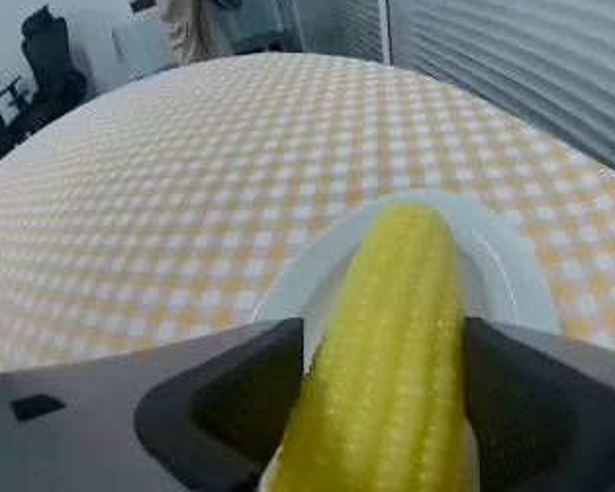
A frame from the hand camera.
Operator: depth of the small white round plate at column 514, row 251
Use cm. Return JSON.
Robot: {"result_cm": 11}
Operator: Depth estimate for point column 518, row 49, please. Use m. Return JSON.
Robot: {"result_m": 0.22}
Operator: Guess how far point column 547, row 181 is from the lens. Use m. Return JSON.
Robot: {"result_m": 0.14}
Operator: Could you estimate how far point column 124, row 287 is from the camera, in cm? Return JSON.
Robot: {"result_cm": 19}
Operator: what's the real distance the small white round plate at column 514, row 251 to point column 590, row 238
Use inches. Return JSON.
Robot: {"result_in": 2}
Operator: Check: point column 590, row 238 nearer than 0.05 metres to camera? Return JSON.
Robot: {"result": false}
